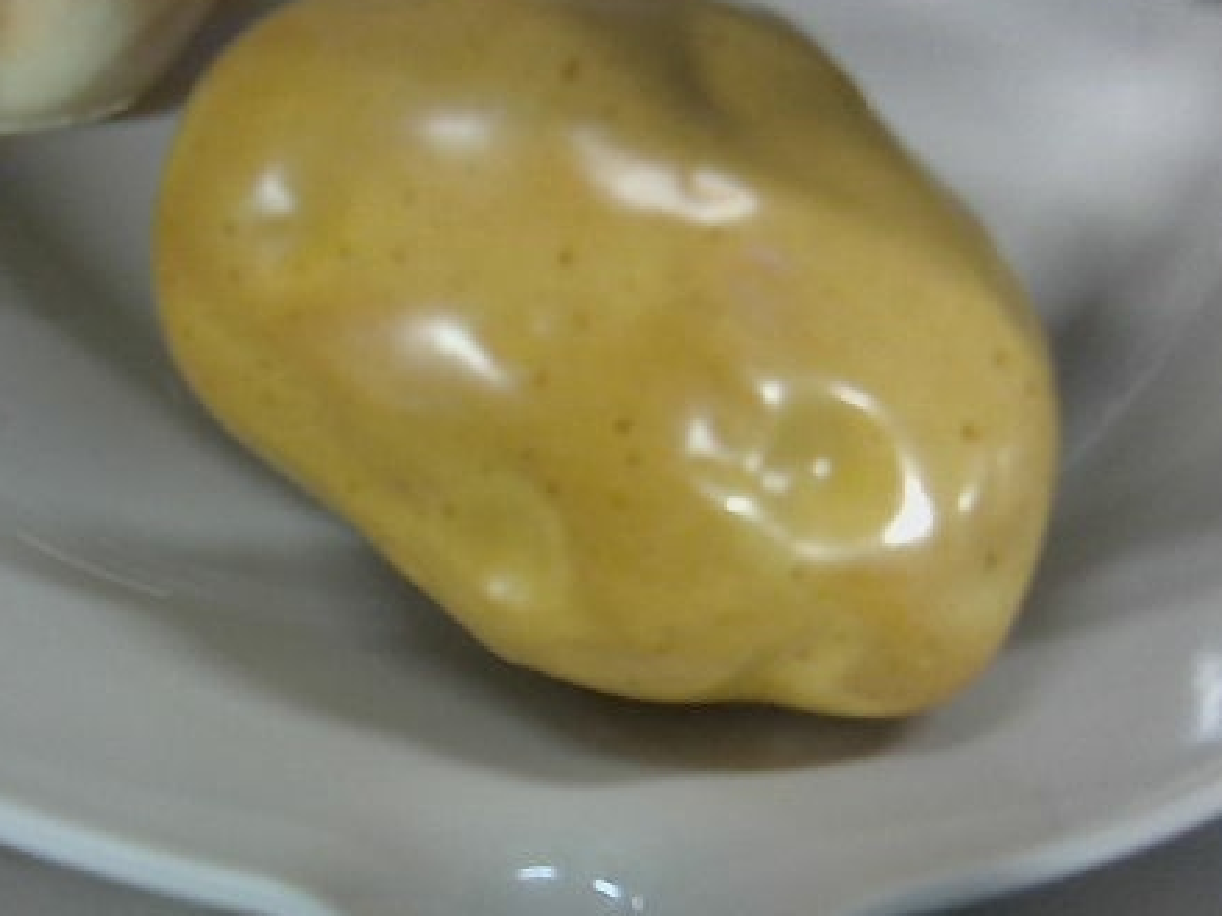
**Question:** Could you tell me the width of the potato seen at (549, 260)?
**Answer:** Approx. 2.7 in.

**Question:** What would the potato seen at (549, 260) measure tip to tip?
**Answer:** Approx. 3.8 in.

